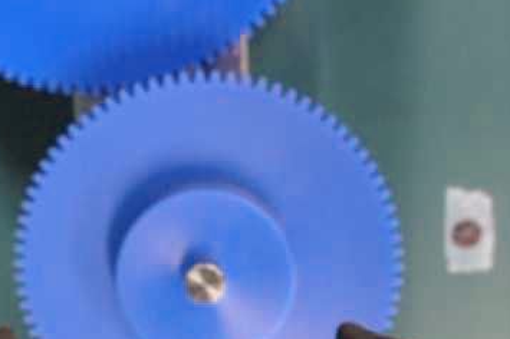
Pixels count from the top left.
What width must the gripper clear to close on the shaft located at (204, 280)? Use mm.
12 millimetres
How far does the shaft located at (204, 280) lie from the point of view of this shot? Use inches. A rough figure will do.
11 inches
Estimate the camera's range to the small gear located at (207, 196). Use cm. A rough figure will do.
28 centimetres
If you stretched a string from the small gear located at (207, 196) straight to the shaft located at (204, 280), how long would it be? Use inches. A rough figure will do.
1 inch
